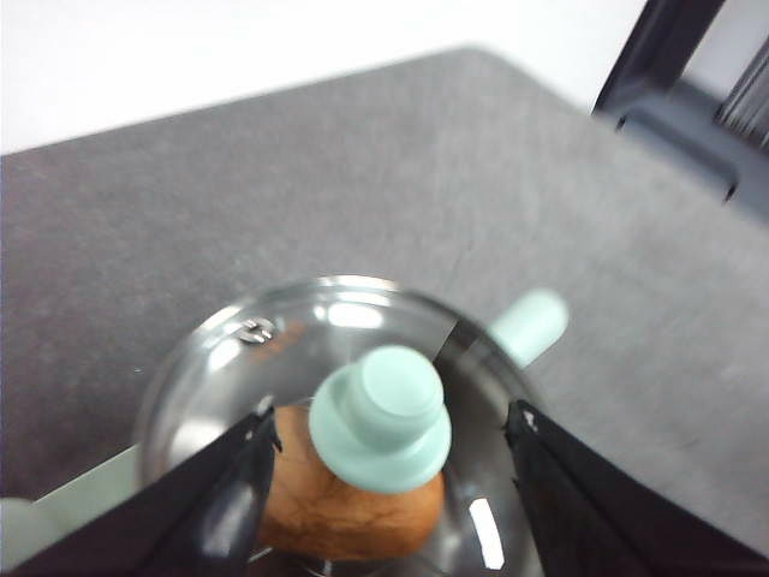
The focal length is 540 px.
the lid at (x=276, y=343) L/R of the fingertips: left
forward distance from the fingertips along the gripper's axis to the lid at (x=276, y=343) (mm): 105
